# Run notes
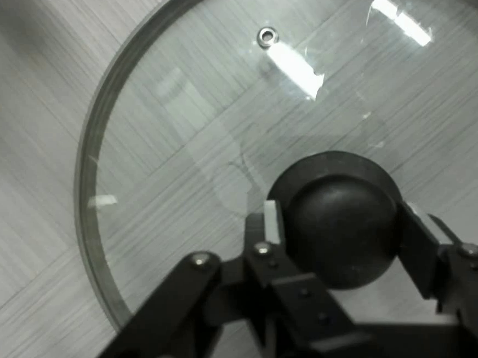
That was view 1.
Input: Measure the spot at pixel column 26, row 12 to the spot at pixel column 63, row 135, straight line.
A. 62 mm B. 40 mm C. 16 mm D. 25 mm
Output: A.
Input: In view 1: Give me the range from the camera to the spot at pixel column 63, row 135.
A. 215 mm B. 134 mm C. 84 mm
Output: A.
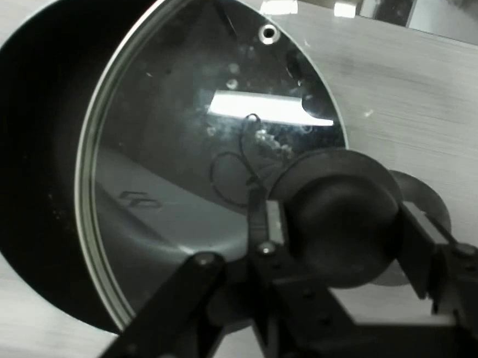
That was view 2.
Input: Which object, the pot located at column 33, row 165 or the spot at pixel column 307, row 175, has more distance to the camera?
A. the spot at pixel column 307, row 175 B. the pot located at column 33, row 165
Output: B.
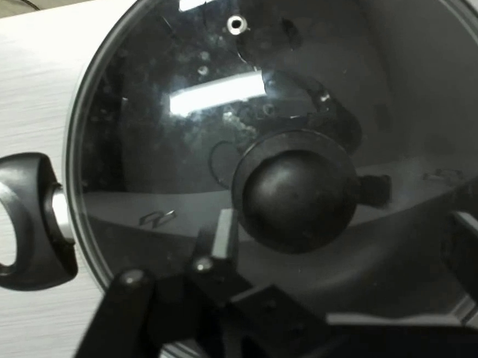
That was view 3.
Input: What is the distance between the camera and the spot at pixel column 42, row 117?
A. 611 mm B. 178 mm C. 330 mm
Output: C.
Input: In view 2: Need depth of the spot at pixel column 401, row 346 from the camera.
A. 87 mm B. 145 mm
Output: A.
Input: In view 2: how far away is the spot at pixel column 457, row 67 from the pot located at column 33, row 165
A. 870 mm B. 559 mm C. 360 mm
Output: C.
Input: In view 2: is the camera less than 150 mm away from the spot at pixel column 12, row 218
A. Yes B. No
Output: B.
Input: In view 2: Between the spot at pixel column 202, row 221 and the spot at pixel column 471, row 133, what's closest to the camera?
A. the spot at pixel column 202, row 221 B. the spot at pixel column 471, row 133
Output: A.
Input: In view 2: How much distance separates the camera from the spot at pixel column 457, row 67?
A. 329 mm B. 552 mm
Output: A.
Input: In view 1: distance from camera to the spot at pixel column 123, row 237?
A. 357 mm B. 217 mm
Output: B.
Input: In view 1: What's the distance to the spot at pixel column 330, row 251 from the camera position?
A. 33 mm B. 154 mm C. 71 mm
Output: B.
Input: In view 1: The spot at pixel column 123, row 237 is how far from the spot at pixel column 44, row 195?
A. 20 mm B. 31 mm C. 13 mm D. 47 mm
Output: D.
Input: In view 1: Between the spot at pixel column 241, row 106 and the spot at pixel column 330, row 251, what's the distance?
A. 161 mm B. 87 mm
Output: B.
